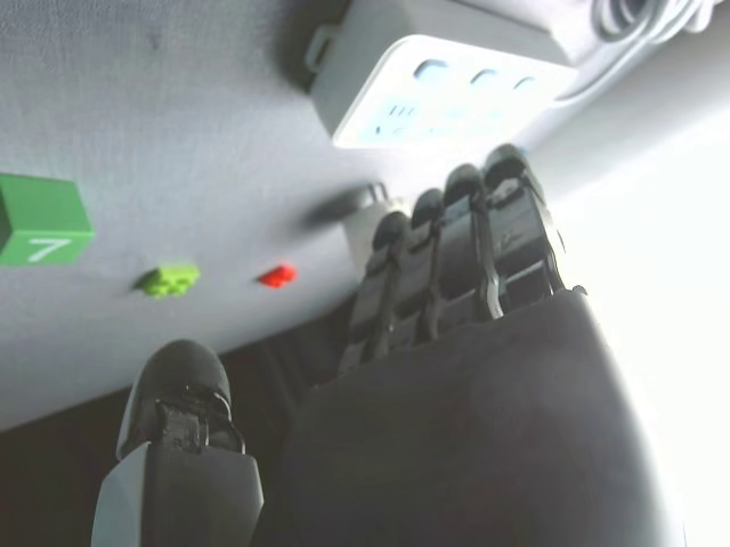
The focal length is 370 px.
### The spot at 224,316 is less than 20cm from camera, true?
no

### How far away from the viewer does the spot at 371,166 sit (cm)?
31.1cm

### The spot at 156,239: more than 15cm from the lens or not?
yes

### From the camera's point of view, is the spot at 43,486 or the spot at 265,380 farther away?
the spot at 265,380

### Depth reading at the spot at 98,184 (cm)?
17.3cm

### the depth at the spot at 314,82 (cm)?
18.3cm

